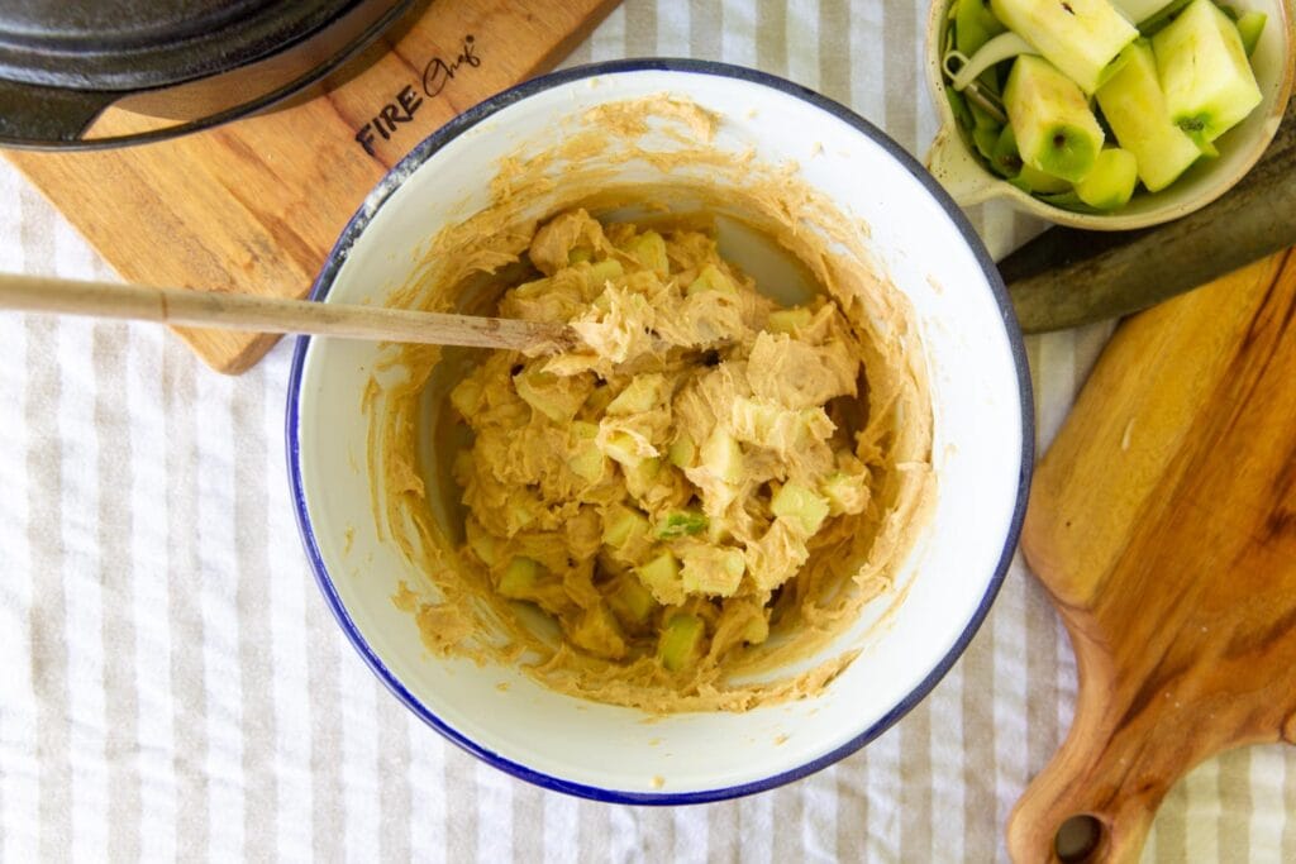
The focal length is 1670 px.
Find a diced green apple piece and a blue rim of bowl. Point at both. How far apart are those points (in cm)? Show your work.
Diced green apple piece: pixel (1146, 119), depth: about 62.9 cm
Blue rim of bowl: pixel (690, 68), depth: about 54.1 cm
Offset in the image plane: about 17.4 cm
Depth offset = 62.9 - 54.1 = 8.8 cm
Total distance = sqrt(offset in the image plane^2 + depth offset^2) = sqrt(17.4^2 + 8.8^2) = 19.5 cm
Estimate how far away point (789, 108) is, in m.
0.55
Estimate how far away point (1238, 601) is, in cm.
66.4
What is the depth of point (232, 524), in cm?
67.2
